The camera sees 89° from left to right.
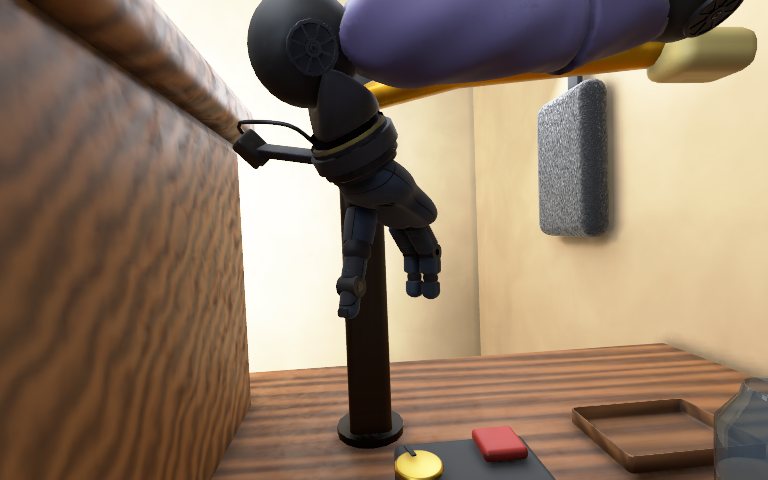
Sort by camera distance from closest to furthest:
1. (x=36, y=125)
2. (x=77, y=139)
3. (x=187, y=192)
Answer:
(x=36, y=125), (x=77, y=139), (x=187, y=192)

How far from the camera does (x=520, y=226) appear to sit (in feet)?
6.136

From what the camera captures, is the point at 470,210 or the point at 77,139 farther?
the point at 470,210

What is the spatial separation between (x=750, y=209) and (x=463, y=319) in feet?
6.116

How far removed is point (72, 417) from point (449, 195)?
236.4cm

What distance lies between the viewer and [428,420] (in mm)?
672

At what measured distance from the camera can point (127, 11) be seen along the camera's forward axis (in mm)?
322

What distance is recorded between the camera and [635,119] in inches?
43.48

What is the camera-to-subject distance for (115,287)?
337 millimetres

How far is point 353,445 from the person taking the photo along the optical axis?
600mm

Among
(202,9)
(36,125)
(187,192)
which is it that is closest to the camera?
(36,125)

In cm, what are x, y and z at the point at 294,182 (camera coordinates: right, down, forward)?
(-55.6, -35.7, 242.3)

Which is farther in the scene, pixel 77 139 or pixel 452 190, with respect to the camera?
pixel 452 190

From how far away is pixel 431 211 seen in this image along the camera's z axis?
320 mm

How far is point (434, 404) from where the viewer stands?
0.730 m

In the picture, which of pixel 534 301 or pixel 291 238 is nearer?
pixel 534 301

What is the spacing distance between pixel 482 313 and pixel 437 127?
1.217 m

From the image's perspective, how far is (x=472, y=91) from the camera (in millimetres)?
2504

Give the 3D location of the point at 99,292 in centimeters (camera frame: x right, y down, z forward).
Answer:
(-23.0, 4.2, 31.5)

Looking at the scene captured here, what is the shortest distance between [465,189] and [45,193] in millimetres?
2402

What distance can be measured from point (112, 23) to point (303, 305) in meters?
2.241

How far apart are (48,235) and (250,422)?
1.757 feet

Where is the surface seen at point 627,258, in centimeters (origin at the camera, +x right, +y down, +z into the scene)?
(72.4, 5.5, 116.0)
